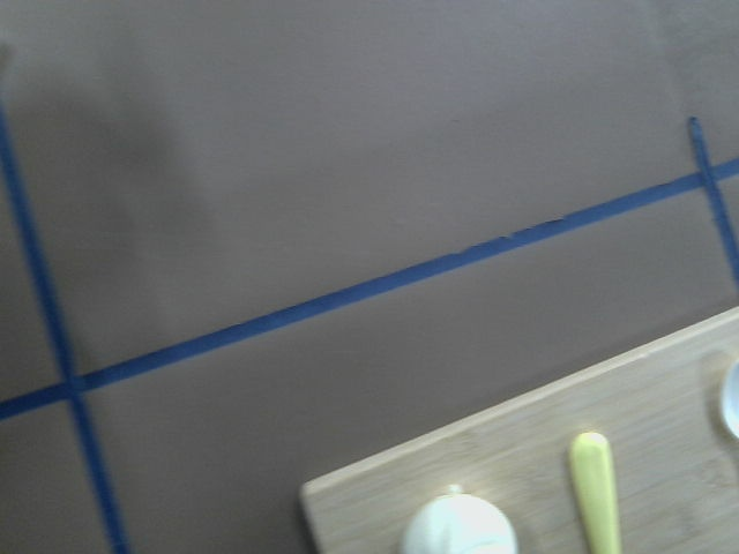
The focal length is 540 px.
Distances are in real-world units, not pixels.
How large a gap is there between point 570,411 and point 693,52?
24.1cm

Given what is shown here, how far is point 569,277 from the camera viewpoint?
12.95 inches

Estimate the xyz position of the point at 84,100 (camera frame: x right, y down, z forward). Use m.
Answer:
(-0.168, -0.106, 0.316)

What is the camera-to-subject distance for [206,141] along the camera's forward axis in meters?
0.32

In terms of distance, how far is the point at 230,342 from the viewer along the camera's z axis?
314 millimetres

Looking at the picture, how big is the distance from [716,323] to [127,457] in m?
0.36

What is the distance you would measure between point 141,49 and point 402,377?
25.0cm

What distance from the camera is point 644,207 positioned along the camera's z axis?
1.096ft

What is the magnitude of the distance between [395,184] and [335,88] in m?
0.07

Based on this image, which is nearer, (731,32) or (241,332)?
(241,332)

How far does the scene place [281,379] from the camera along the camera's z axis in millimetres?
315

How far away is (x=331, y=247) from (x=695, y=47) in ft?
0.87

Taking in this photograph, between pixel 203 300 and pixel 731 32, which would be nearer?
pixel 203 300

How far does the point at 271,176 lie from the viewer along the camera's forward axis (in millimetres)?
320

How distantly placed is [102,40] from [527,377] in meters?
0.32

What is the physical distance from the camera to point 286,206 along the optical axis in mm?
320

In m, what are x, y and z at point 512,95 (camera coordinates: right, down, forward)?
(0.088, -0.114, 0.332)

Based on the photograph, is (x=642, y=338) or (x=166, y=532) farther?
(x=642, y=338)

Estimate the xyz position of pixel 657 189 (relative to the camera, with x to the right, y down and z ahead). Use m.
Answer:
(0.180, -0.056, 0.335)

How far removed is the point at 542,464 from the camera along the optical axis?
0.31m

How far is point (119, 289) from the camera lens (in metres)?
0.31
